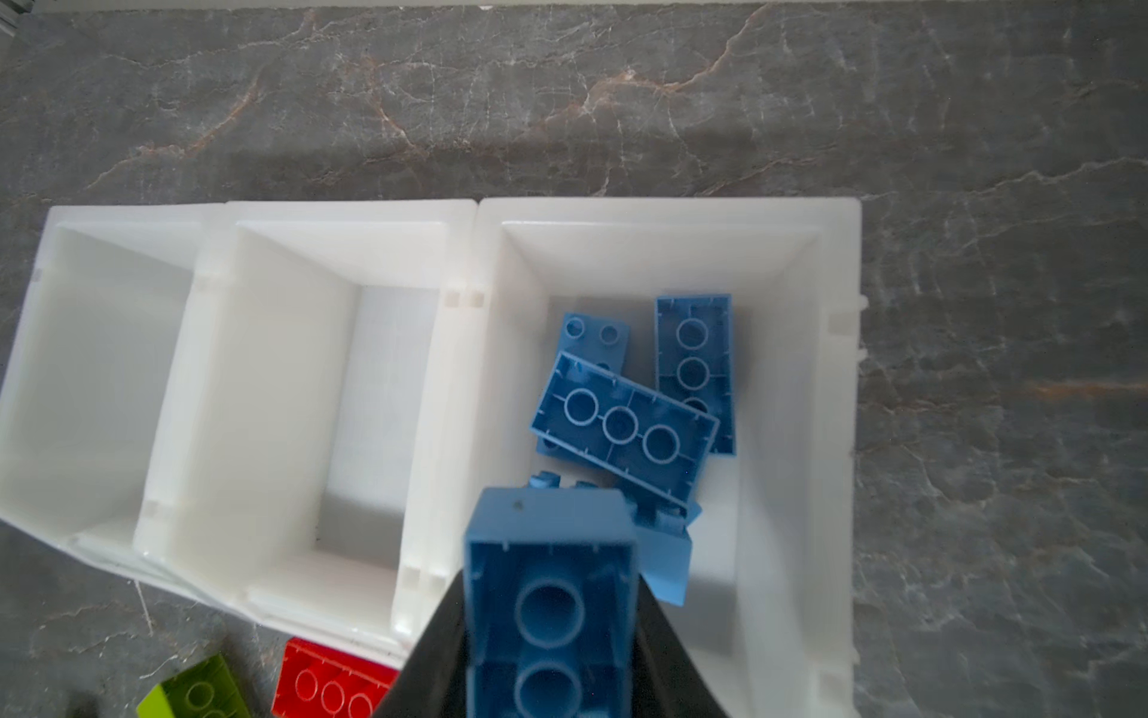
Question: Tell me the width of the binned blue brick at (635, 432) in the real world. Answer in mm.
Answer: 32 millimeters

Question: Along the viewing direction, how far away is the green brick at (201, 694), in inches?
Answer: 8.6 inches

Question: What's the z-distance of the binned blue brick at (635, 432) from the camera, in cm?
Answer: 14.8 centimeters

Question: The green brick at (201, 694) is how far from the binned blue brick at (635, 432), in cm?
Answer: 27.4 centimeters

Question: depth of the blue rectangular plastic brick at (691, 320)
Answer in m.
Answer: 0.173 meters

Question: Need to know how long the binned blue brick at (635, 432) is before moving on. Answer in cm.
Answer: 6.4 centimeters

